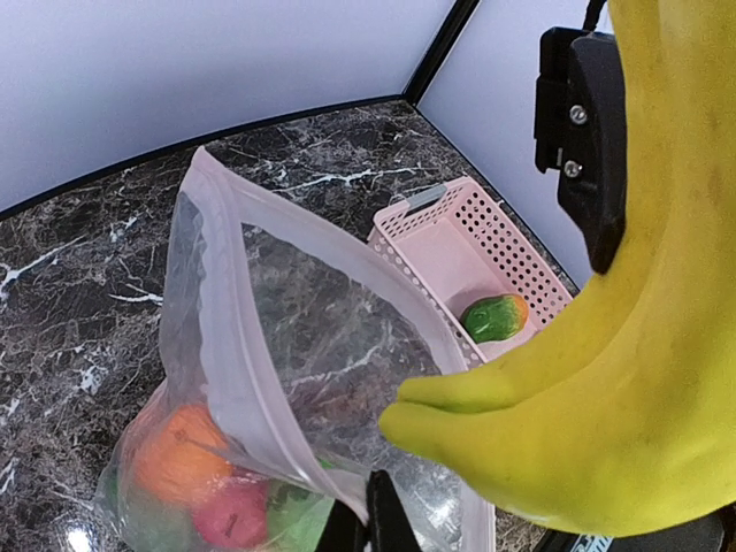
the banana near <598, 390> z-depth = 6 centimeters
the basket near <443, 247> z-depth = 57 centimeters
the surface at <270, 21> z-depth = 44 centimeters
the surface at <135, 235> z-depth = 41 centimeters
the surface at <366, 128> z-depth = 66 centimeters
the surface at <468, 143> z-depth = 78 centimeters
